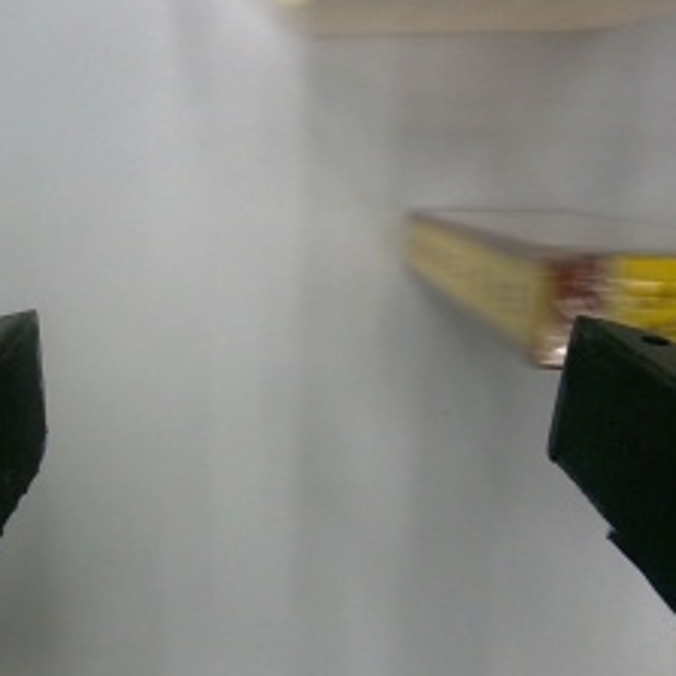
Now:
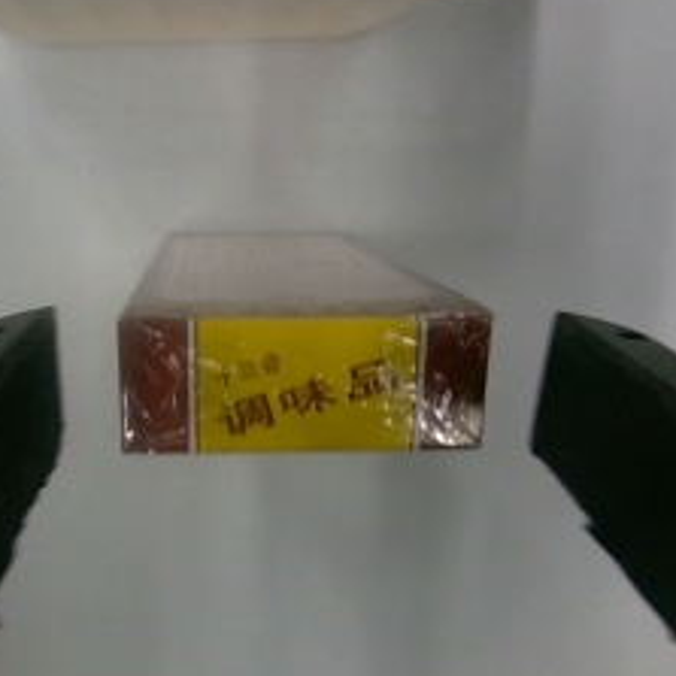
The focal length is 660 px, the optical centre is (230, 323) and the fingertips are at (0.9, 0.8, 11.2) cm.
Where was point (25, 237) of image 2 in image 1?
[282, 212]
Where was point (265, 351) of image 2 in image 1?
out of view
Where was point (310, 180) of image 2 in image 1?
[540, 165]
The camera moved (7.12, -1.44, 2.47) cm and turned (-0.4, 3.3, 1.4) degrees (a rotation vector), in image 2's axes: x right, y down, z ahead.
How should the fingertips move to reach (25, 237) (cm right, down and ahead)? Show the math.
Same point in image 1: (282, 212)
Lens distortion: small
Without the rotation = (282, 212) rotated by (0.4, -3.3, -1.4) degrees = (241, 207)
Shift in x = 241 − 25 = 216 px
Pixels from centre = 241 − 230 = 11 px
Depth = (focal length × move right − pixels from centre × move ahead) / shift = (660 × 7.12 − 11 × 2.47) / 216 = (4699.2 − 27.17) / 216 = 4672.03 / 216 = 21.6 cm
Right of the camera = (x − centre x) × depth / focal length = (25 − 230) × 21.6 / 660 = -6.7 cm
Down from the camera = (y − centre y) × depth / focal length = (237 − 323) × 21.6 / 660 = -2.8 cm
Offset = (right, down, depth) − fingertips = (-6.7, -2.8, 21.6) − (0.9, 0.8, 11.2) = (-7.6, -3.6, 10.4) cm
If I closed now, would that point be between the fingertips? no
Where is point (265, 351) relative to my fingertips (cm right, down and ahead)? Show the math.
Same point in image 1: out of view, so can't triangulate
Estimated depth ≈ 10.3 cm
Right of the camera = (x − centre x) × depth / focal length = (265 − 230) × 10.3 / 660 = 0.5 cm
Down from the camera = (y − centre y) × depth / focal length = (351 − 323) × 10.3 / 660 = 0.4 cm
Offset = (right, down, depth) − fingertips = (0.5, 0.4, 10.3) − (0.9, 0.8, 11.2) = (-0.4, -0.4, -0.9) cm
If I closed now, would that point be between the fingertips? yes
